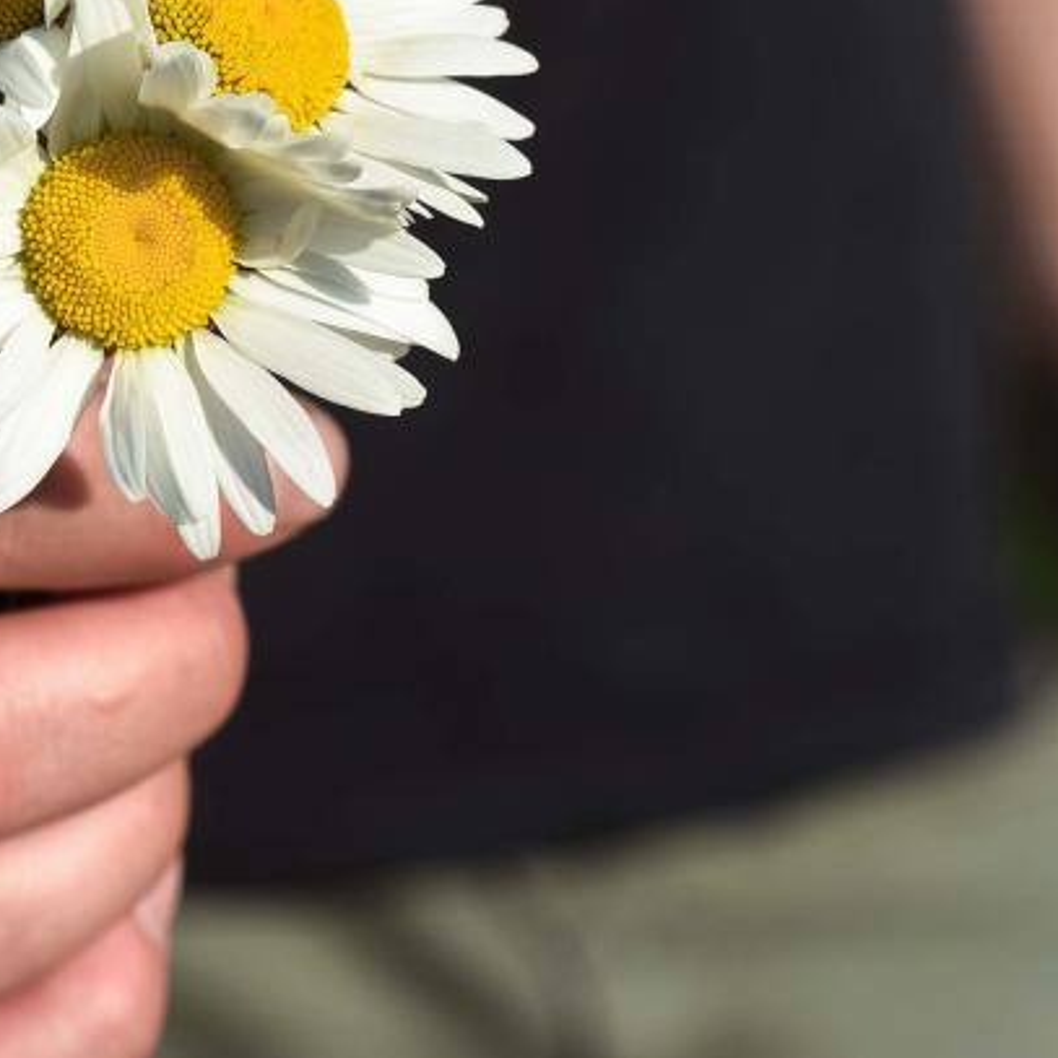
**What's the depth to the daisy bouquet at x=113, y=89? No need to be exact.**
Approximately 40 cm.

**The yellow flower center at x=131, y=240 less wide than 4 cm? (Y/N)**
Y.

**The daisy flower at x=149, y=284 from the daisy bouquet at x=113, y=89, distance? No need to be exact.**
Approximately 2 cm.

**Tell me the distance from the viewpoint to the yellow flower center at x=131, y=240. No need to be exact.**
Approximately 40 cm.

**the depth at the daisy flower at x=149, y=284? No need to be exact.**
Approximately 40 cm.

